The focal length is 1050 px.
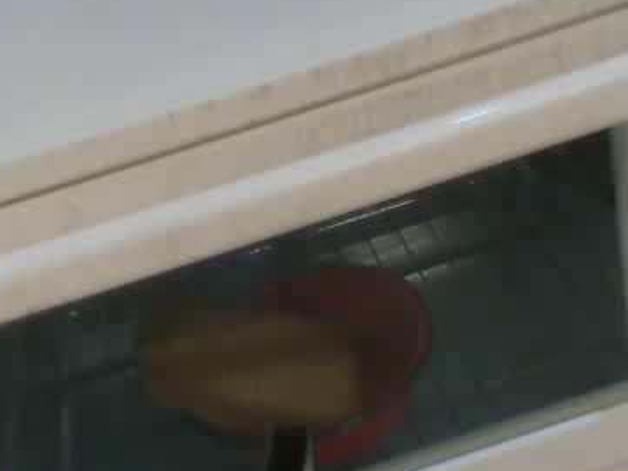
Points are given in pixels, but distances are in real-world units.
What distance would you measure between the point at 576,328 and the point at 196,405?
6.97 inches

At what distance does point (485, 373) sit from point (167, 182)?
0.171 meters

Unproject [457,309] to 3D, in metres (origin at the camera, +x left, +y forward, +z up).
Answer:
(-0.064, 0.469, -0.033)

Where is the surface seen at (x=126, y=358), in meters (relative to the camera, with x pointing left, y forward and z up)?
(0.079, 0.450, -0.052)

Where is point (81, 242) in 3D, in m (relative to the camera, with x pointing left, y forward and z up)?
(0.087, 0.400, -0.003)

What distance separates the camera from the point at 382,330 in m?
0.467

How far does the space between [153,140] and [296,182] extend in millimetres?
70

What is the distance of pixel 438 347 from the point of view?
0.476m

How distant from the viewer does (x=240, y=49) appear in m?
0.462

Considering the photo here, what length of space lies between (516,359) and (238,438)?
0.133 m

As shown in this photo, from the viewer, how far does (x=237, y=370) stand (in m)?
0.464

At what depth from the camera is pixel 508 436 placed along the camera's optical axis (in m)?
0.504

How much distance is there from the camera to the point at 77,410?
45.7cm

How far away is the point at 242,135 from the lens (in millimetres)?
438

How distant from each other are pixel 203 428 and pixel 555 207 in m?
0.183

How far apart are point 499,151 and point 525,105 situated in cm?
2.0

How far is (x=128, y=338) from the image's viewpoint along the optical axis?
44.6 cm

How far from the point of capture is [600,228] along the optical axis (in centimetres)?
46.2
